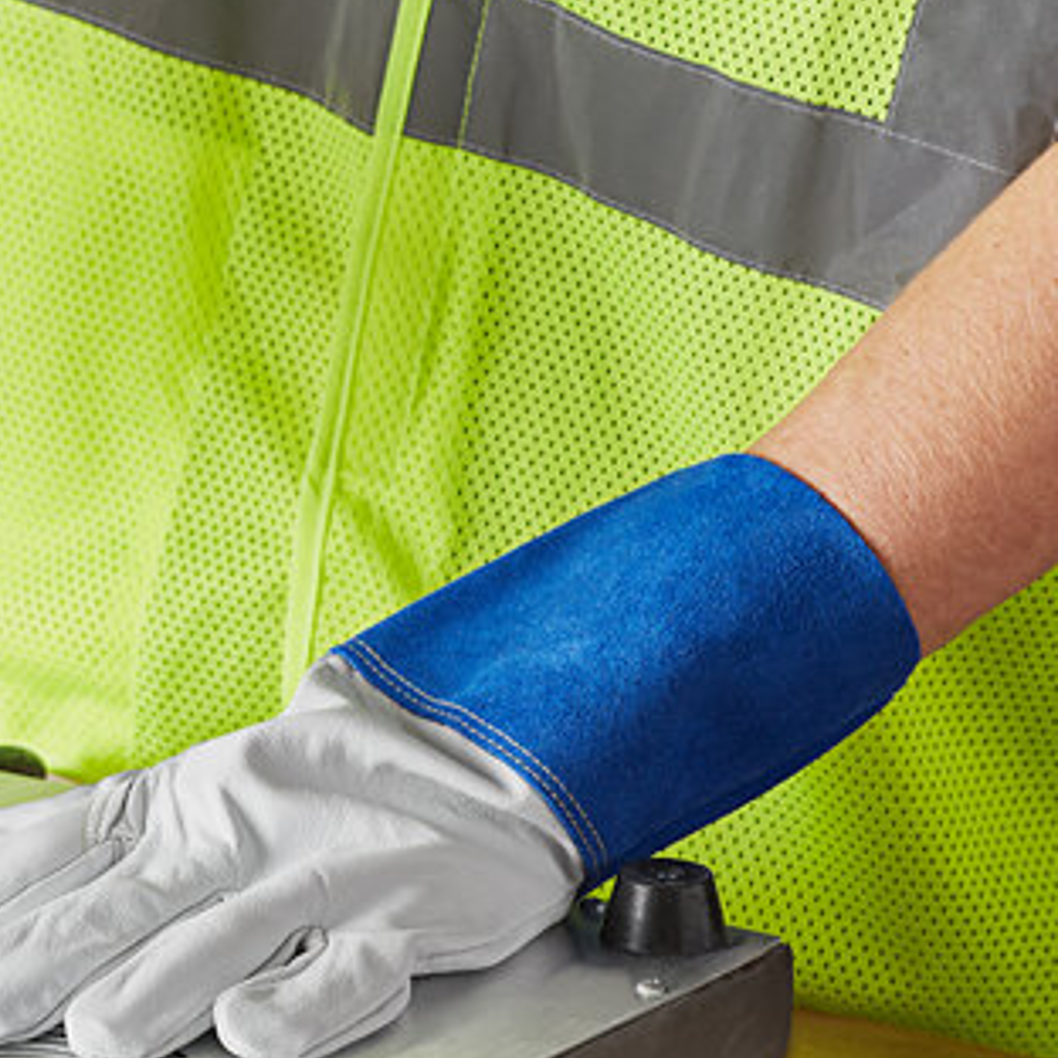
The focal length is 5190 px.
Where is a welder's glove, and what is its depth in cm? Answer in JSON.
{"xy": [422, 781], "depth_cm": 144.3}
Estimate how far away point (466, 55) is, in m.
1.636
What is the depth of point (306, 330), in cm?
170.5
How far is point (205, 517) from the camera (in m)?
1.718
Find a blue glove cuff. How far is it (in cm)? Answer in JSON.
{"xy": [656, 652], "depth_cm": 144.0}
